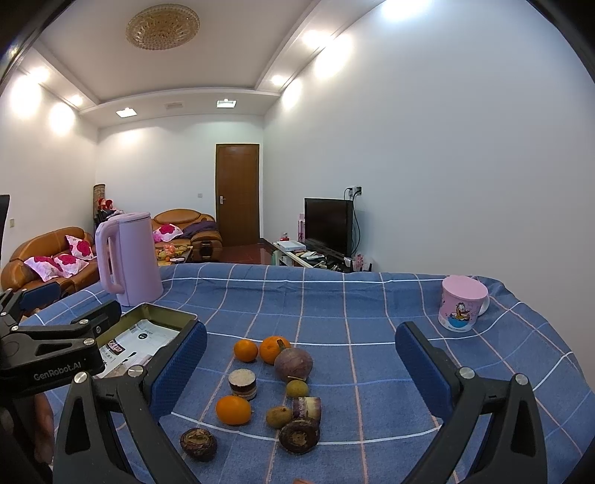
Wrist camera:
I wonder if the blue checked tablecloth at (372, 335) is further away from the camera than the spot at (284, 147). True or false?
false

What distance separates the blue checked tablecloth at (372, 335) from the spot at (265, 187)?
around 4.17 m

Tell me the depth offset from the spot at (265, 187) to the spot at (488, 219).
around -3.42 m

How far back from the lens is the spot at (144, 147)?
around 3.28 m

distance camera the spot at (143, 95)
around 2.27 m

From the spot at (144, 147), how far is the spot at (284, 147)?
around 2.81 m

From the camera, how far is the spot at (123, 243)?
around 0.40 m

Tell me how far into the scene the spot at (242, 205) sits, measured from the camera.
around 4.40 m

